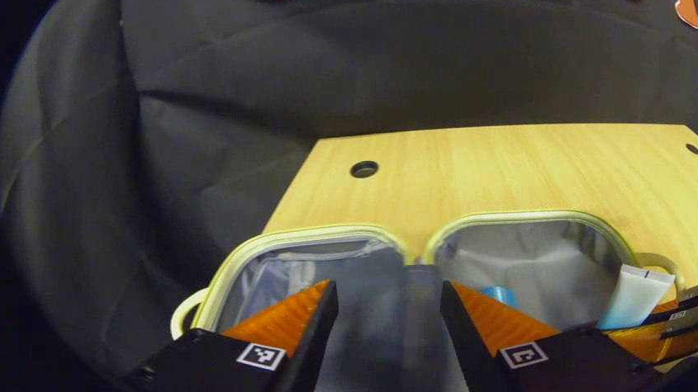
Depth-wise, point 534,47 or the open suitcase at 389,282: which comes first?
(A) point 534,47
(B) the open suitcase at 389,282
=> (B) the open suitcase at 389,282
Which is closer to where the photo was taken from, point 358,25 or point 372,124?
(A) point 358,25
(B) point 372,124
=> (A) point 358,25
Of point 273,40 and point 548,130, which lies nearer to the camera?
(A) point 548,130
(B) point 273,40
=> (B) point 273,40
